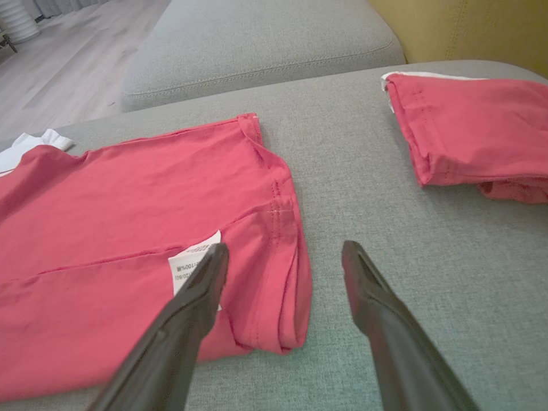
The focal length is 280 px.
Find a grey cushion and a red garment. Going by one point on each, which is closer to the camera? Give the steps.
Grey cushion: at (223, 46), depth ≈ 51.2 cm
Red garment: at (48, 243), depth ≈ 22.4 cm
Comparison: 22.4 < 51.2
Closer: red garment
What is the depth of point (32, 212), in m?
0.250
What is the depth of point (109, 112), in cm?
122.2
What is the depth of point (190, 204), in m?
0.227
